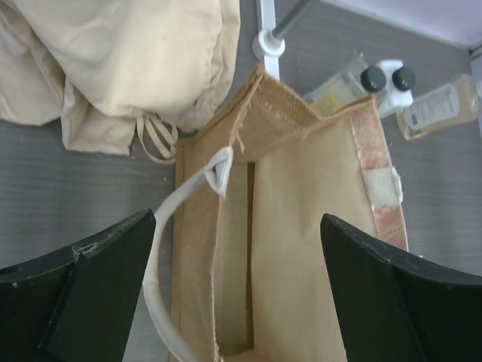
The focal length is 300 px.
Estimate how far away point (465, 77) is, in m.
0.53
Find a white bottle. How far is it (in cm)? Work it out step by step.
Position in the image: (395, 97)
Edge pixels: (395, 111), (397, 59)
Size in pixels = √((397 − 395)² + (111 − 59)²) = 52 px
Physical size ≈ 7.8 cm
Depth = focal length × physical size / size in pixels = 300 × 7.8 / 52 = 45.0 cm
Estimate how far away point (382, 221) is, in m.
0.31
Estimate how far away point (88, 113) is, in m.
0.40
